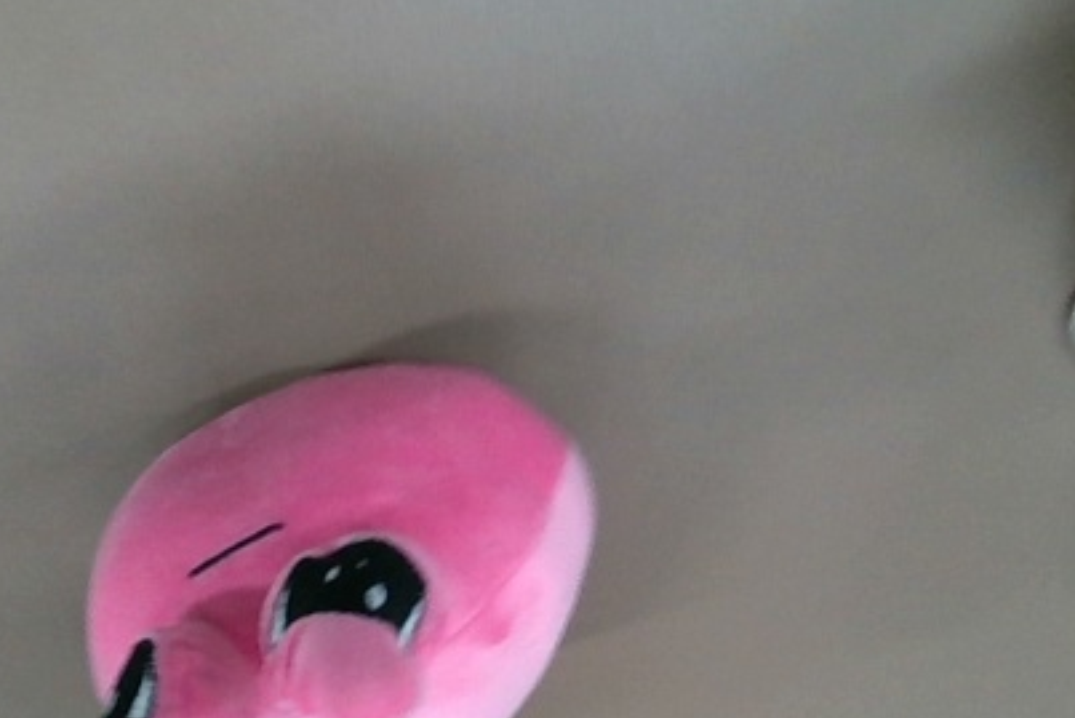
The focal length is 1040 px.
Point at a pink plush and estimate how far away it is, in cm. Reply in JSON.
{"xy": [337, 577], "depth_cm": 27.3}
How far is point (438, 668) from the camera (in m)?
0.30
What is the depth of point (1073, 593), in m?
0.44
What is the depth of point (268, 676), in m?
0.27
